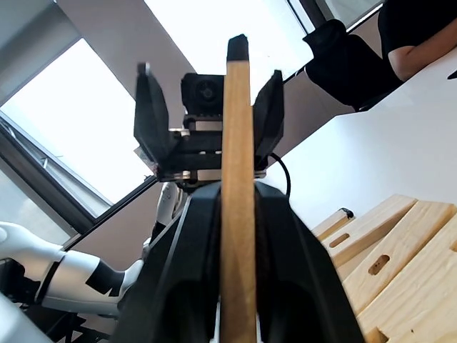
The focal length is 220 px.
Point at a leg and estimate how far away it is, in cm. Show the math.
Location: (238, 179)
Endpoints: (221, 189), (253, 189)
Size in pixels = 253 - 221 = 32 px
True size ~ 1.2 cm
Depth = focal length * true size / size in pixels = 220 * 1.2 / 32 = 8.2 cm
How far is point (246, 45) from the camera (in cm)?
10.5
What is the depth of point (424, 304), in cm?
17.9
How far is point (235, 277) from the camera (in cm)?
7.2
